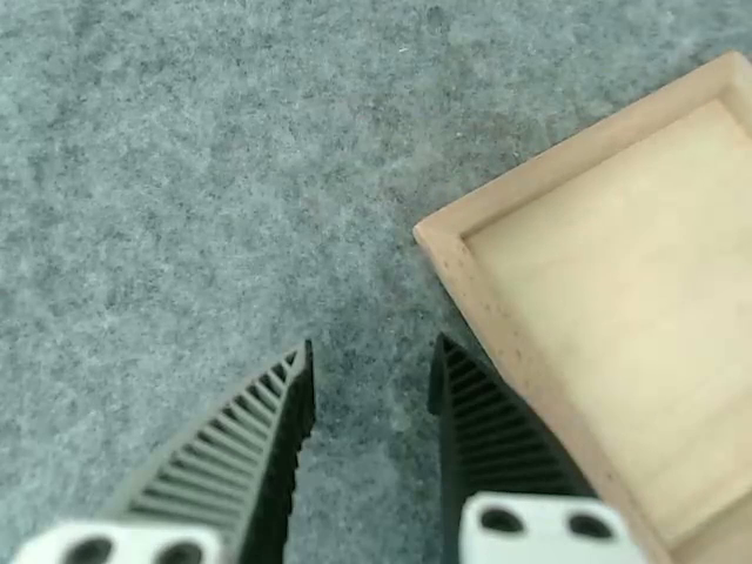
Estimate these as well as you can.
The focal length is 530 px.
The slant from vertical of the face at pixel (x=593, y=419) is 89 deg.
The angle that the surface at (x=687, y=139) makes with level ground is 26 deg.
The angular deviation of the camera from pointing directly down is 15 deg.
